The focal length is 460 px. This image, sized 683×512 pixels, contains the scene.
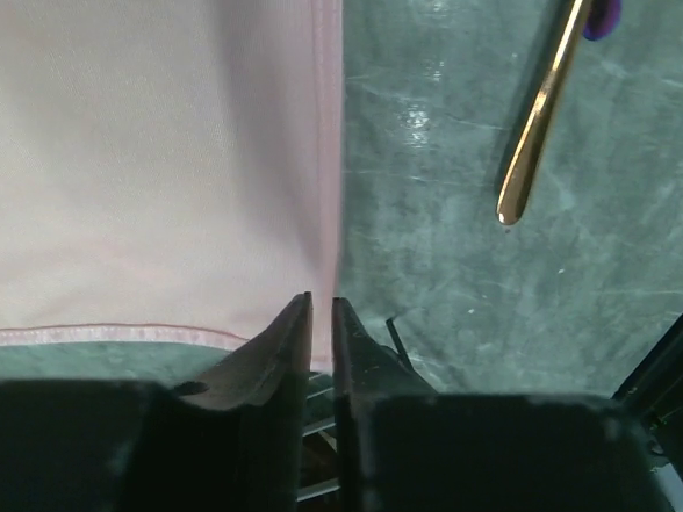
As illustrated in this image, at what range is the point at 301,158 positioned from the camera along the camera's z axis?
15.5 centimetres

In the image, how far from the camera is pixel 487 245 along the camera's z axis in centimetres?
19.1

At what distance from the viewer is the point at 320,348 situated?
0.227 m

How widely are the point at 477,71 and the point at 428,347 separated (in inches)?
5.75

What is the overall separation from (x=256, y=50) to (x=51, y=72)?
59 mm

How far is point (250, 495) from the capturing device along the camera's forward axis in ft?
0.206

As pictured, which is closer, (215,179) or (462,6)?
(462,6)

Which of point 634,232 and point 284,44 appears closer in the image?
point 284,44

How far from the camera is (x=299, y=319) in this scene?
0.393 feet

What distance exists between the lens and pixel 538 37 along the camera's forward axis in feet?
0.435

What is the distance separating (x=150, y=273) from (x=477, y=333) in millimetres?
160

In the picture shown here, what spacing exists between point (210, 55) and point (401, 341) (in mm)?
161

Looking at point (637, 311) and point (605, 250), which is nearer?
point (605, 250)

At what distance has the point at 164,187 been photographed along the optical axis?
158 millimetres

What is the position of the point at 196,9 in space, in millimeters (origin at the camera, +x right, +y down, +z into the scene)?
(-39, -66, 120)

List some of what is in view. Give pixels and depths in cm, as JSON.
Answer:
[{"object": "cloth", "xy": [144, 145], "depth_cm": 14.6}]

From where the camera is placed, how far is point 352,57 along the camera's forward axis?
0.434 ft

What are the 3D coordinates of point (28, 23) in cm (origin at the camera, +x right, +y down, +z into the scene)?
(-8.3, -6.2, 11.9)
